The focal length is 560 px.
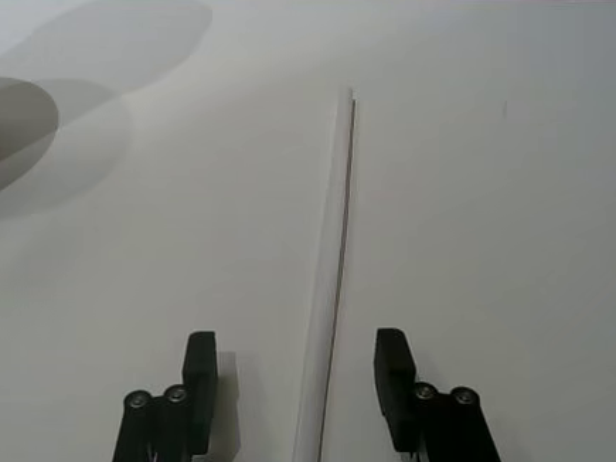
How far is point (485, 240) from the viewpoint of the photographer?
21.7 centimetres

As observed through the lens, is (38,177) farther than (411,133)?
No

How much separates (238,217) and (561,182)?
5.26 inches

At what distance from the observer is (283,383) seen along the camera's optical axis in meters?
0.178

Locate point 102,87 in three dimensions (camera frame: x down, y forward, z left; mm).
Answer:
(-72, 270, 102)

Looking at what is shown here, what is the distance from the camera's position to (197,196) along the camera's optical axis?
226 mm

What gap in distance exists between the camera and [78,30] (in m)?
0.302

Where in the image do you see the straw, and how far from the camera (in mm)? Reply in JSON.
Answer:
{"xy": [326, 250], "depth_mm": 212}

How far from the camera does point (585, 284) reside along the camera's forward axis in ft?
0.677

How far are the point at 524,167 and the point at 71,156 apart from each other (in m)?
0.195

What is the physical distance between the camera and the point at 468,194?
232 mm

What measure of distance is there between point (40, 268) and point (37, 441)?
0.217ft

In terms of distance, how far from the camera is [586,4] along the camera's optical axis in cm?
32.0

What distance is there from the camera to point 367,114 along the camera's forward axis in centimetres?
26.1

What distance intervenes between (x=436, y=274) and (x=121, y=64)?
0.627 feet

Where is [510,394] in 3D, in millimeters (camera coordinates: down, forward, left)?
(51, 179, -63)

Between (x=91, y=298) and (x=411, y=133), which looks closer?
(x=91, y=298)

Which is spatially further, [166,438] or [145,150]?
[145,150]
